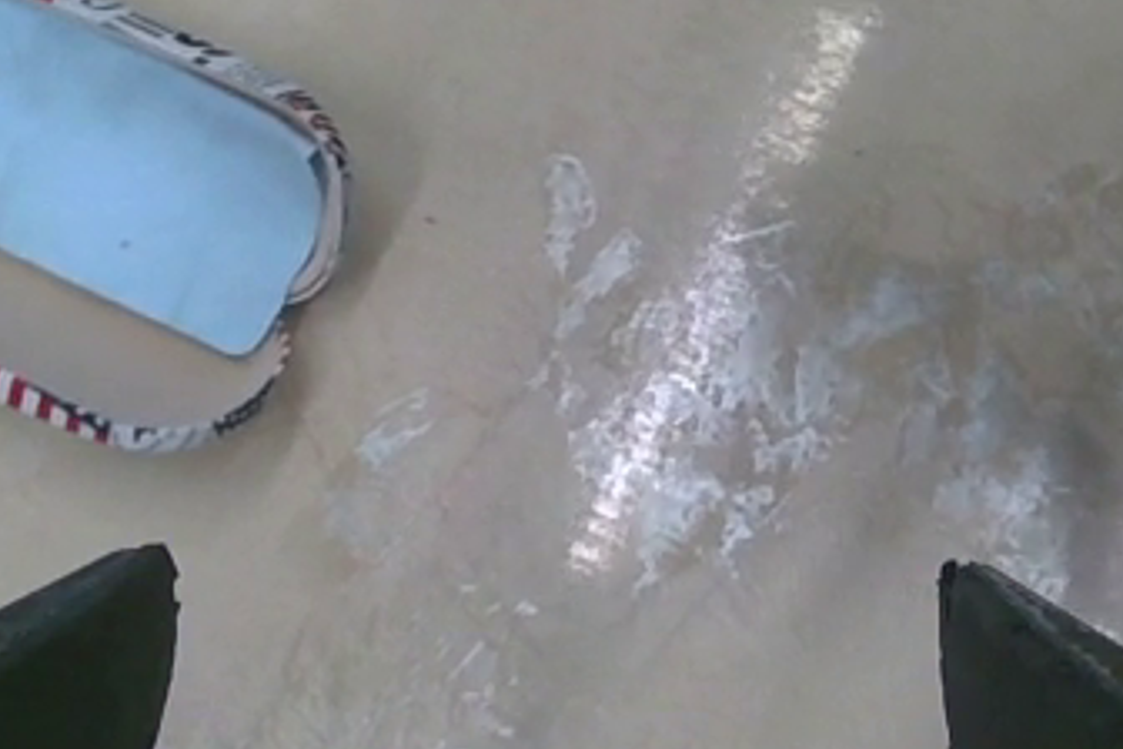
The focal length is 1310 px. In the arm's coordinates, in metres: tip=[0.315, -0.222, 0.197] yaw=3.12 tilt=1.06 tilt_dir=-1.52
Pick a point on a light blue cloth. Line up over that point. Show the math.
Light blue cloth: pixel (61, 145)
Spot straight below the gripper: (680, 625)
Gap right in the picture ≈ -0.162 m
Gap up in the picture ≈ 0.126 m
Picture right, in the arm's axes = (cos(yaw), sin(yaw)) = (cos(3.12), sin(3.12)) = (-1.000, 0.022)
Picture up, in the arm's axes = (-sin(yaw), cos(yaw)) = (-0.022, -1.000)
Move = gap right · picture right + gap up · picture up = -0.162 · (-1.000, 0.022) + 0.126 · (-0.022, -1.000) = (0.159, -0.130) m
Goal = tip + move = (0.315, -0.222) + (0.159, -0.130) = (0.474, -0.352) m
Length of the move = √(0.159² + (-0.130)²) = 0.205 m
Lined up to begin with (within 0.02 m)? 0.205 ≥ 0.02, so no
